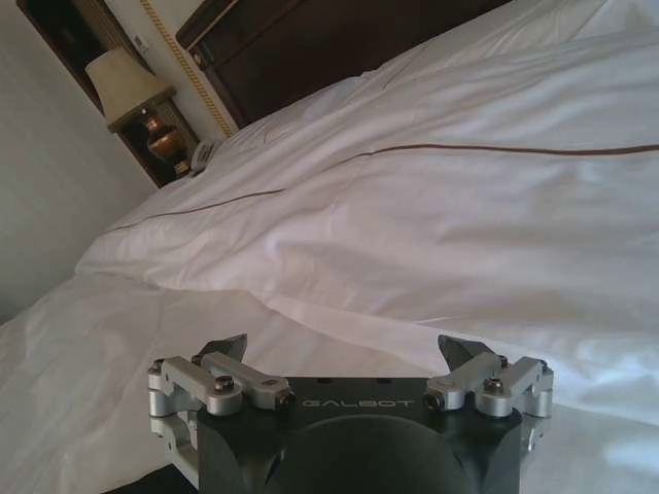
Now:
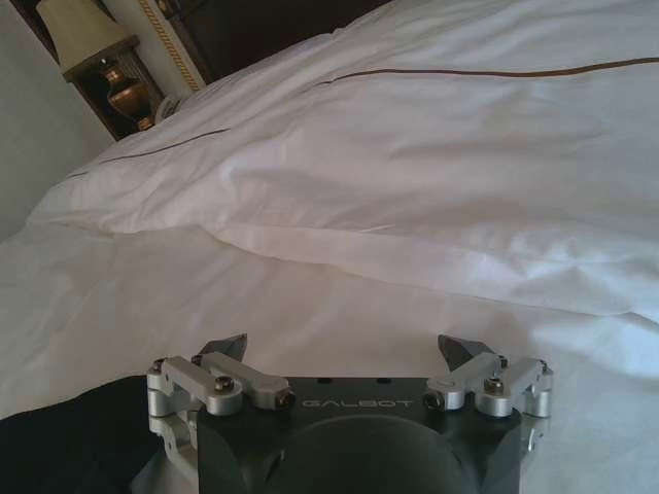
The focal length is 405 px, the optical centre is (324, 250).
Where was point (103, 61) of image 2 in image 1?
[144, 111]
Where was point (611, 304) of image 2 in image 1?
out of view
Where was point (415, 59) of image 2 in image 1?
[456, 133]
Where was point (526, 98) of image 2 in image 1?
[576, 180]
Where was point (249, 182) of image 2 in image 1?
[296, 255]
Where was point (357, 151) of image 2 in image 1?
[404, 231]
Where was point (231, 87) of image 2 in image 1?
[268, 145]
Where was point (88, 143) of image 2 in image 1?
[128, 185]
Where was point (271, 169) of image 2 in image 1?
[317, 243]
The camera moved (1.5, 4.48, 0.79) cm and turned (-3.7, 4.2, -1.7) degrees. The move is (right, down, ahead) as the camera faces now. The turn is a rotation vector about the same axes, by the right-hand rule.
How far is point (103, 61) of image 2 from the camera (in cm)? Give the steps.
In image 1: (144, 111)
Lens distortion: small
With the camera's turn undone = (144, 111) rotated by (3.7, -4.2, 1.7) degrees = (107, 69)
Parallax in y = 69 - 61 = 8 px, too small to triangulate
Depth by eye ≈ 209.8 cm
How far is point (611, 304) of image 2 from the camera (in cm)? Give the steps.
In image 1: out of view, so can't triangulate
Depth by eye ≈ 19.1 cm
